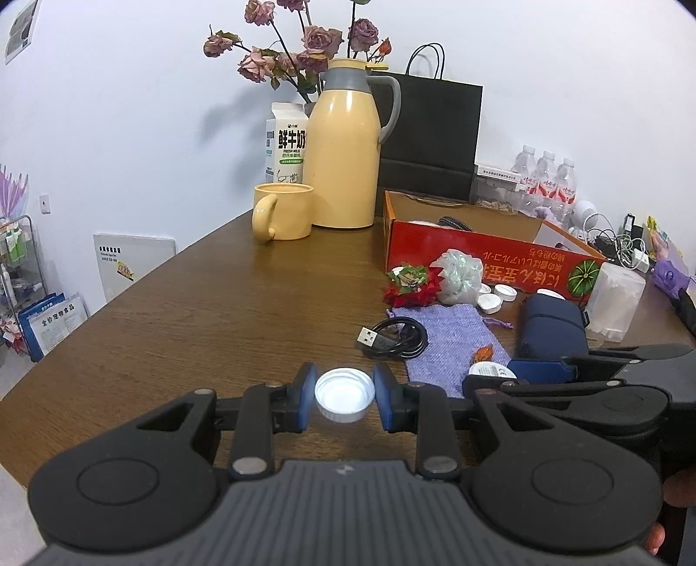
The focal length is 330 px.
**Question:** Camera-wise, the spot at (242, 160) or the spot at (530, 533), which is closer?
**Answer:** the spot at (530, 533)

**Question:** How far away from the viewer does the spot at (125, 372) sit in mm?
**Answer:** 200 millimeters

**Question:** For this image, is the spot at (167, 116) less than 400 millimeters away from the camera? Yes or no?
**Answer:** no

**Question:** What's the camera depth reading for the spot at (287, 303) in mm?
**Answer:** 317 millimeters

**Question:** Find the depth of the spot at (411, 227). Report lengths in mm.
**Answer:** 363 millimeters

